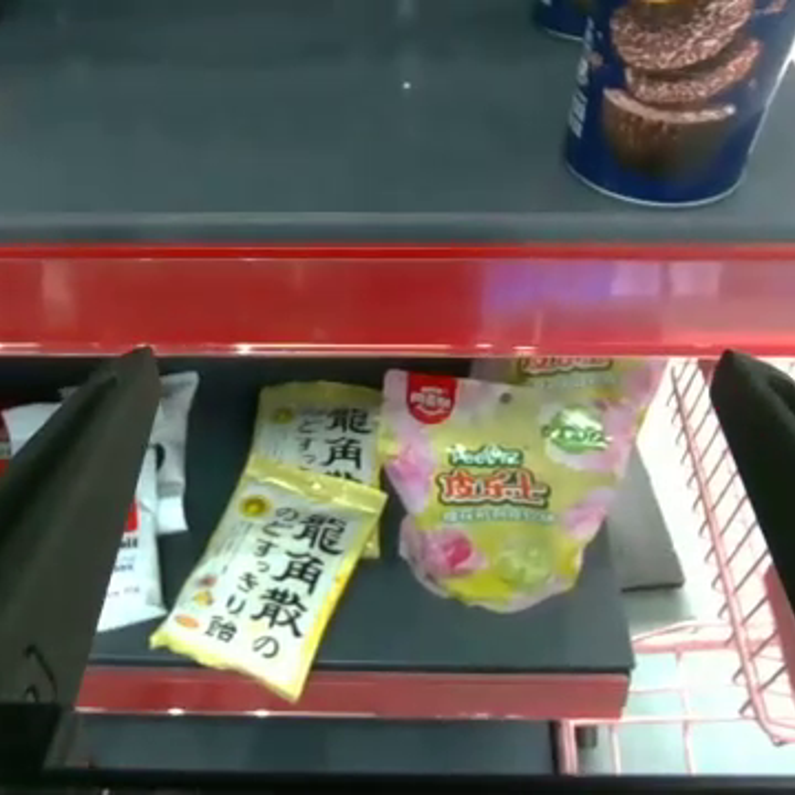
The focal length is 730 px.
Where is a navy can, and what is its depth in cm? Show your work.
Location: (679, 91)
Endpoints: (580, 72), (766, 110)
Apparent span = √((766 − 580)² + (110 − 72)²) = 190 px
Real span ≈ 5.9 cm
Distance from the camera = focal length × real span / apparent span = 730 × 5.9 / 190 = 22.7 cm
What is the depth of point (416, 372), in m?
0.519
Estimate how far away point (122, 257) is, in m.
0.242
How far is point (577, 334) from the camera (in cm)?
25.3
